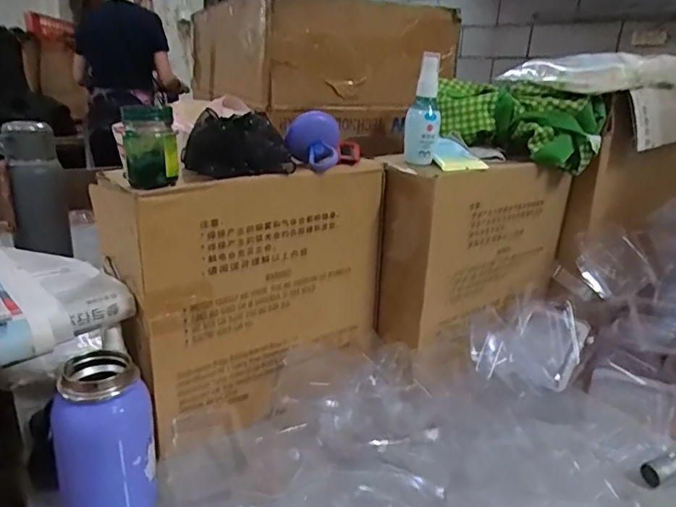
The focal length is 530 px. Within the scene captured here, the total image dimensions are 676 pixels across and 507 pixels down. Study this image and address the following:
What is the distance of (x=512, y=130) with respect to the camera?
69.2 centimetres

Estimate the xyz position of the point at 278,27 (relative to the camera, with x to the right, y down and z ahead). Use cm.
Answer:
(-8.2, -31.2, 73.2)

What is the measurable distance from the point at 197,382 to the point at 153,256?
5.63 inches

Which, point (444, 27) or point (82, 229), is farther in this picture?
point (82, 229)

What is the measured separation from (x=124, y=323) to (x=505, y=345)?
428 mm

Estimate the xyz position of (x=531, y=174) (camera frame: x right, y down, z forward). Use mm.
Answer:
(250, -102, 684)

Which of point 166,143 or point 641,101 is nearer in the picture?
point 166,143

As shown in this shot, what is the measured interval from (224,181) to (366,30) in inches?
16.84

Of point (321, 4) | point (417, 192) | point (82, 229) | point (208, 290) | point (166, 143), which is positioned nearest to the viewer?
point (166, 143)

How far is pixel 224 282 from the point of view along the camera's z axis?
1.705 ft

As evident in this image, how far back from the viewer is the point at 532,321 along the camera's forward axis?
66.4cm

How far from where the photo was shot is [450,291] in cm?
63.7

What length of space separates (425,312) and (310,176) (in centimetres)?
21.4

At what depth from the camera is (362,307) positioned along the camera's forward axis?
2.140 ft

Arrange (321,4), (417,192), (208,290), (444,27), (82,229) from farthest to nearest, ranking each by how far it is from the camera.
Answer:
1. (82,229)
2. (444,27)
3. (321,4)
4. (417,192)
5. (208,290)

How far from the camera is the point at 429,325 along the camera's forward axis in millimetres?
632

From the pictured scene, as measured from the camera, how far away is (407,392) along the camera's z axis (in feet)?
1.830

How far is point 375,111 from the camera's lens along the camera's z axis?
0.835 metres

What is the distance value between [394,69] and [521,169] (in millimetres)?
295

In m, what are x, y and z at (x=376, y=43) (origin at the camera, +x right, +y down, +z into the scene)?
(0.059, -0.319, 0.808)

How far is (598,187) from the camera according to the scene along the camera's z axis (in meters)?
0.715

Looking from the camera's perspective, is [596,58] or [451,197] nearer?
[451,197]

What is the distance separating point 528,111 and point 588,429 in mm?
385
